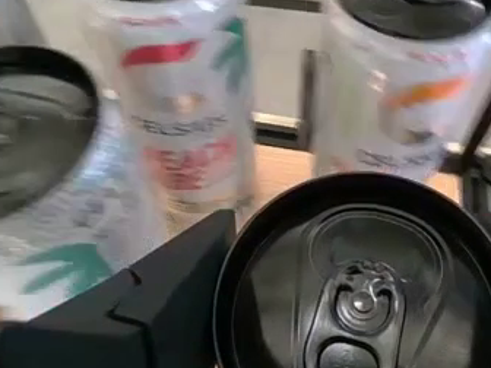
**Locate a black-topped can with one point.**
367,288

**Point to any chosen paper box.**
Can't see any chosen paper box.

